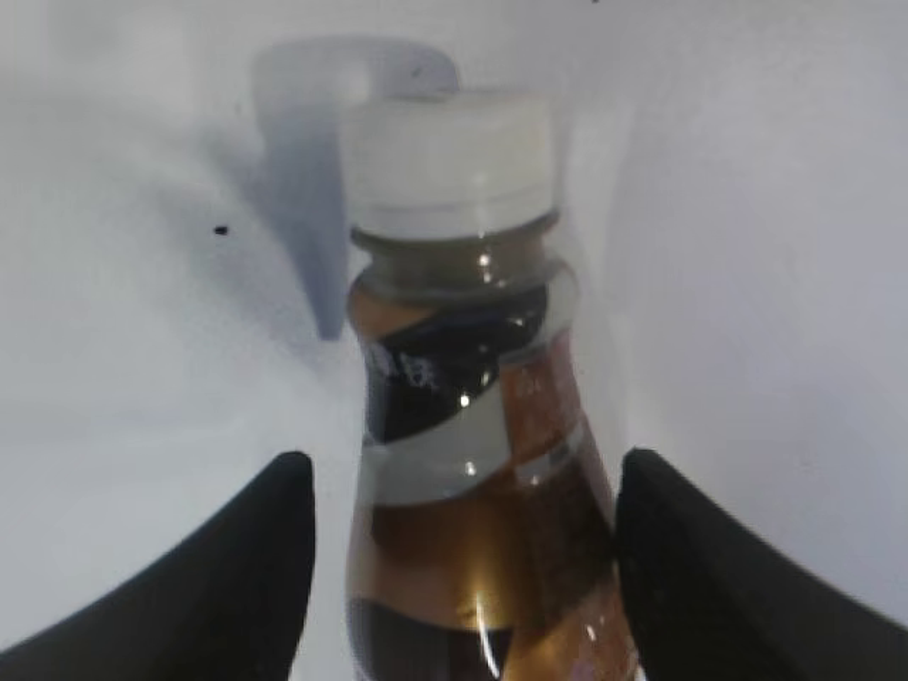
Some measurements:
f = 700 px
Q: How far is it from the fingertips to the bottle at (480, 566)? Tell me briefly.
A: From the fingertips, the distance to the bottle at (480, 566) comes to 0.018 m.
